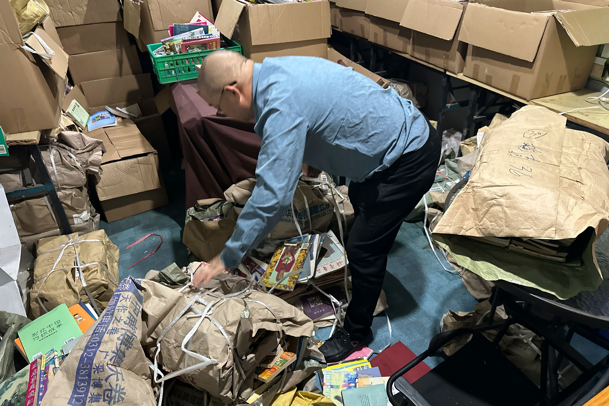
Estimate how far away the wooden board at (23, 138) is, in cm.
180.8
